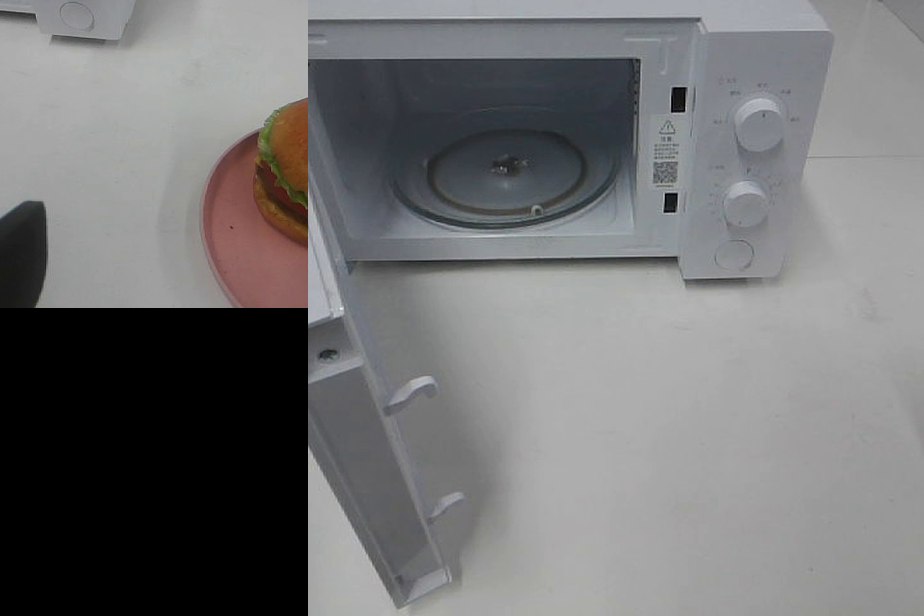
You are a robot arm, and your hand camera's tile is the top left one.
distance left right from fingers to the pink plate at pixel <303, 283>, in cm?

Something like 8.8 centimeters to the right.

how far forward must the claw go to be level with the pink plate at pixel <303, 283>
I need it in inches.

7.1 inches.

